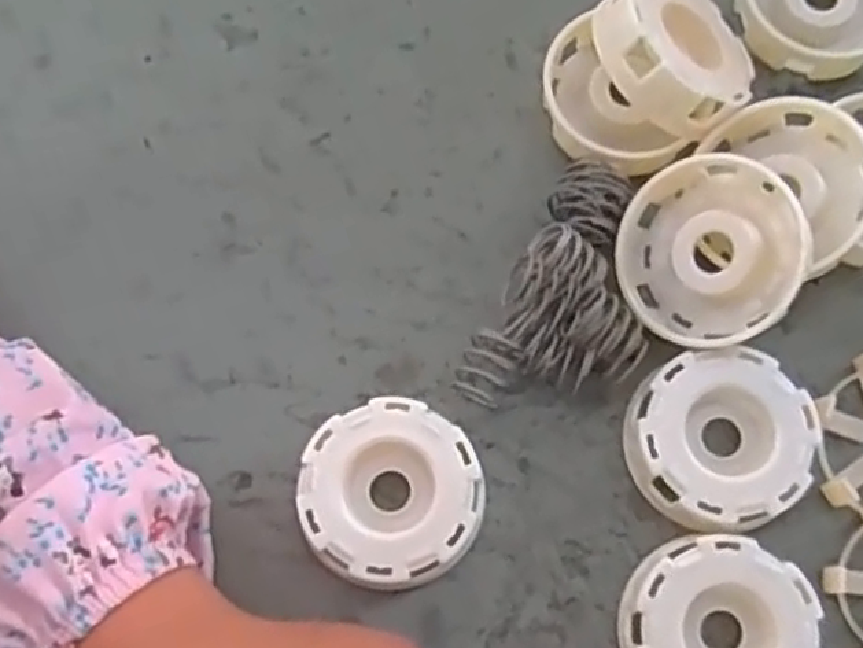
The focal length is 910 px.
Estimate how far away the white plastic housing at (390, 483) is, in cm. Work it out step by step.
Edge pixels: (390, 397), (390, 592)
Physical size ≈ 7.0 cm
Size in the image = 592 - 397 = 195 px
Distance = focal length · physical size / size in the image = 910 · 7.0 / 195 = 32.7 cm
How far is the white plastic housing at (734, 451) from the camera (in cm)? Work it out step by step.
Edge pixels: (622, 439), (822, 439)
Physical size ≈ 7.3 cm
Size in the image = 822 - 622 = 200 px
Distance = focal length · physical size / size in the image = 910 · 7.3 / 200 = 33.2 cm
